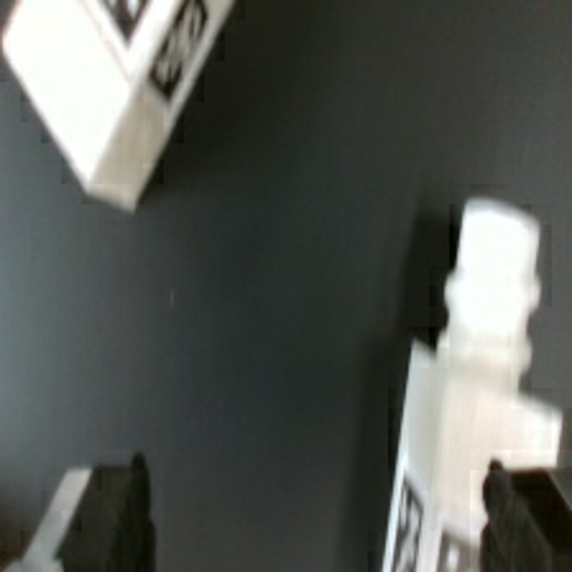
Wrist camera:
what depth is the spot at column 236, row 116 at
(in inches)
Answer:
about 5.2 inches
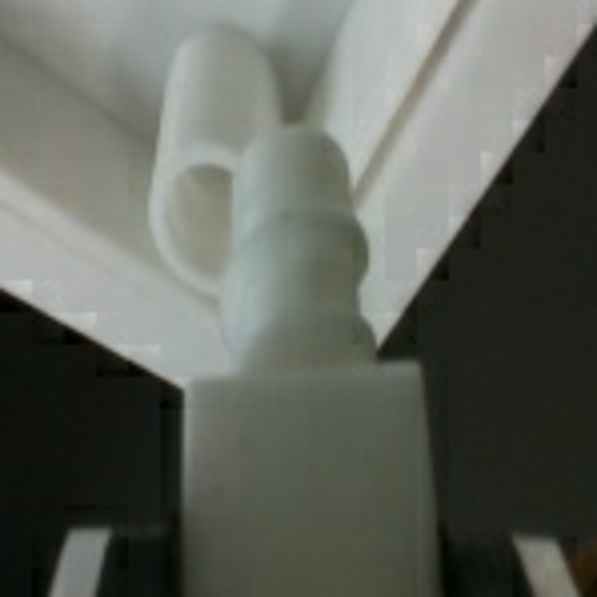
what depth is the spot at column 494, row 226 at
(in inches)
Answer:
about 7.7 inches
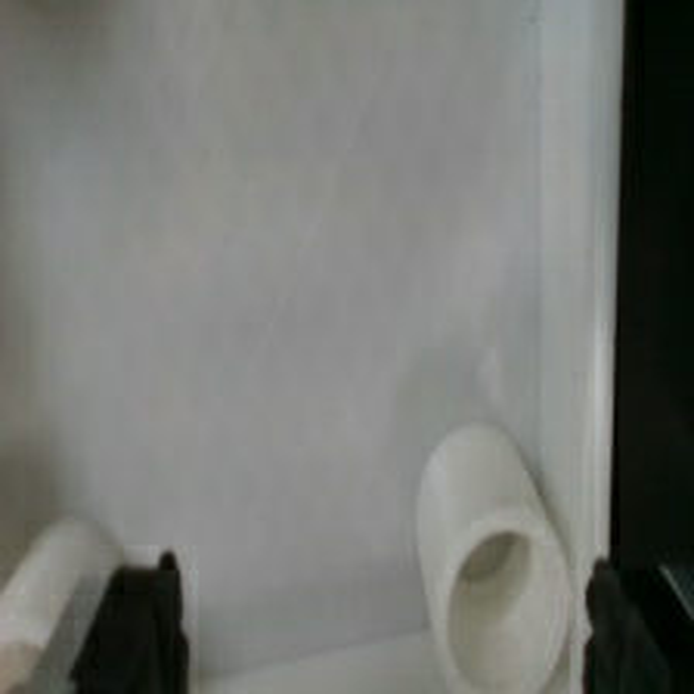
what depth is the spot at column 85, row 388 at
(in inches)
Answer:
about 5.0 inches
